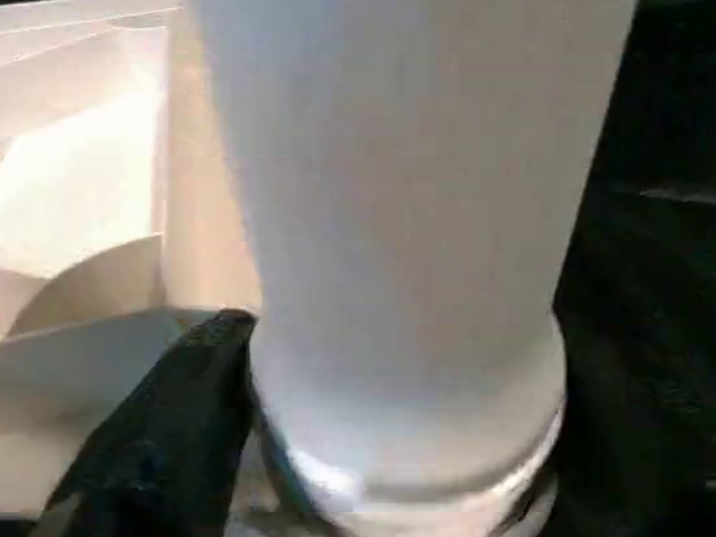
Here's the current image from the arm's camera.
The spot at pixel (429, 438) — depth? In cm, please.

6.6

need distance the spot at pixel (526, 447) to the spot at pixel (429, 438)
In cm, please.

1.5

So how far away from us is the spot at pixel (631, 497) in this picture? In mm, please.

63

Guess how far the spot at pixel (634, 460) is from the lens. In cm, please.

6.3

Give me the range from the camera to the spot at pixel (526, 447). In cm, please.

7.1

